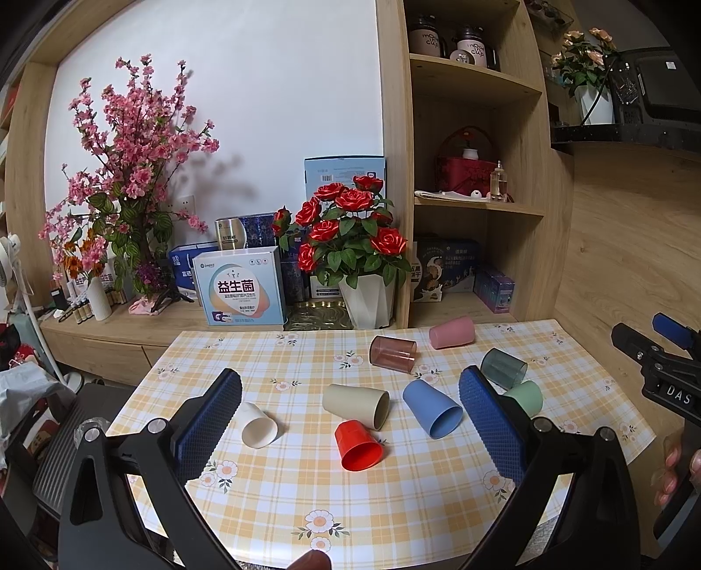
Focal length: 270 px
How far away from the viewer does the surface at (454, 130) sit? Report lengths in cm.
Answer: Close to 81.2 cm.
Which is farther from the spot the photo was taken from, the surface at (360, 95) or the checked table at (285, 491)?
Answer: The surface at (360, 95) is farther.
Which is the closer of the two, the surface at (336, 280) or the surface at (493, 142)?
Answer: That would be the surface at (336, 280).
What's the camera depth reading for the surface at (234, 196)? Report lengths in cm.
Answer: Somewhere near 94.8 cm.
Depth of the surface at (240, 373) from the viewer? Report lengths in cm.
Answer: Somewhere near 57.2 cm.
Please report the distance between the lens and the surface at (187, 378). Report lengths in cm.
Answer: The camera is 54.1 cm from the surface at (187, 378).
